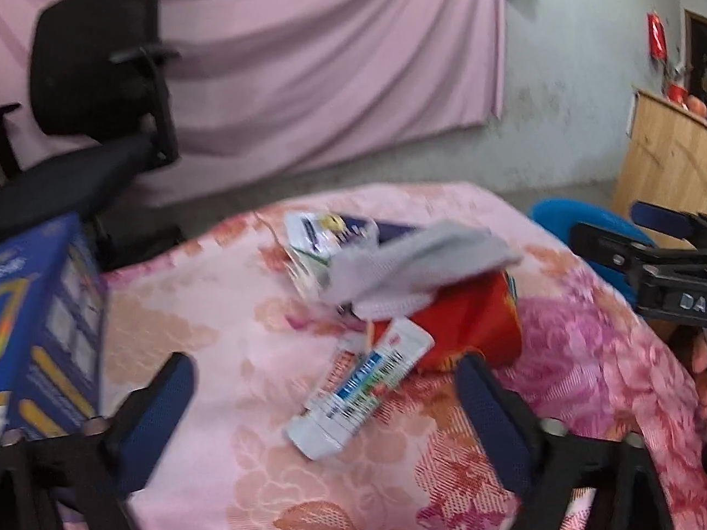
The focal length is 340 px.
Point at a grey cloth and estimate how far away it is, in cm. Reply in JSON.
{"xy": [408, 272], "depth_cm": 15.6}
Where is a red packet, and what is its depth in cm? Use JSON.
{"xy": [473, 326], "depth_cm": 14.9}
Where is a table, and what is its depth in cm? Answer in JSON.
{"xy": [189, 512], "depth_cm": 10.7}
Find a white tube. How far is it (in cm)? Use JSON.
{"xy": [360, 386], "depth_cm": 14.6}
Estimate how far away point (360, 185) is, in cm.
125.5
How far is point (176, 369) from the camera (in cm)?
9.2
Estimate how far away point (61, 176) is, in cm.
48.7
